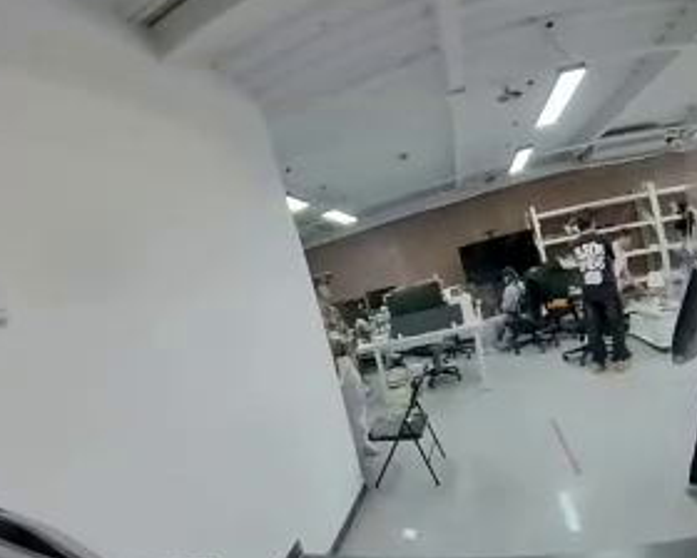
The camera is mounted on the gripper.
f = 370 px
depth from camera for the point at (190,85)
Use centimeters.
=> 179.2 centimeters
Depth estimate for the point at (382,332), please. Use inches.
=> 179.6 inches
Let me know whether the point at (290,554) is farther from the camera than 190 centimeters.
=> no
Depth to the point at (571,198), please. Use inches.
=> 219.4 inches
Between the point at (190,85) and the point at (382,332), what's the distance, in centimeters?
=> 342.7 centimeters
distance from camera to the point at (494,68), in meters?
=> 3.096 meters
